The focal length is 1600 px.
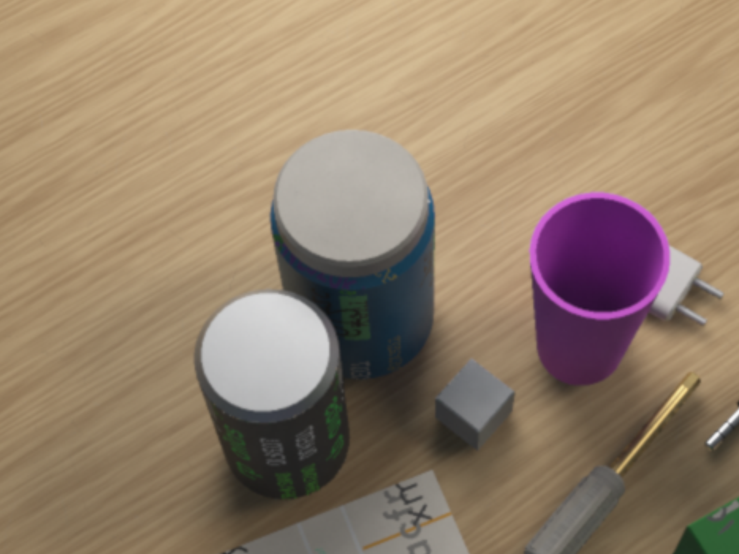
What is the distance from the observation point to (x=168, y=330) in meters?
0.868

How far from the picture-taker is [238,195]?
2.959 ft

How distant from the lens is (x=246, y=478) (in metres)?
0.806

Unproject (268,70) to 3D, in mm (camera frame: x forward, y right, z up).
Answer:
(937, -59, 120)

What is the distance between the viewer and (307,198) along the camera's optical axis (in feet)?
2.438

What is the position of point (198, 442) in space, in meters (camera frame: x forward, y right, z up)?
(0.839, -0.089, -0.087)

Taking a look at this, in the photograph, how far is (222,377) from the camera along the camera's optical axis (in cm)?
72.3

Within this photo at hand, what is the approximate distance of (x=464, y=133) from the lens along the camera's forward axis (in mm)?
914

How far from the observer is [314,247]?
2.401 ft

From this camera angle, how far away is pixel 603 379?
2.769 ft

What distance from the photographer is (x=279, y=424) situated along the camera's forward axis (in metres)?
0.721

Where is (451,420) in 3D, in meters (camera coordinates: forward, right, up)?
(0.823, 0.042, -0.074)
